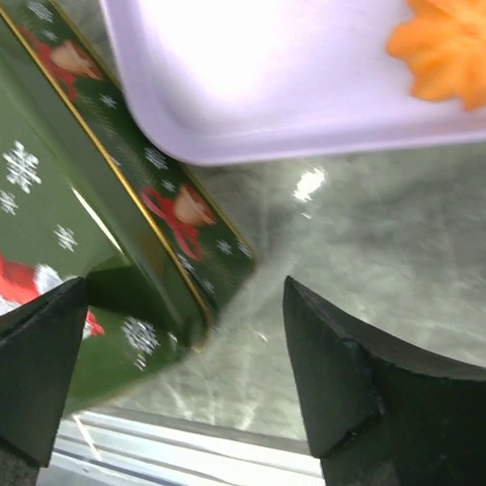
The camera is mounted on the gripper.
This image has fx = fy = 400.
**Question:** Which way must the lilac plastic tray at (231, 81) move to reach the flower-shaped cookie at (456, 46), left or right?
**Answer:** right

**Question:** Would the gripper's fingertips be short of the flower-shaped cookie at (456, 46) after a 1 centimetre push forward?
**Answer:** Yes

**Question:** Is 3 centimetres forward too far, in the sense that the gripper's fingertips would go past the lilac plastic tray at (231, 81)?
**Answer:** No

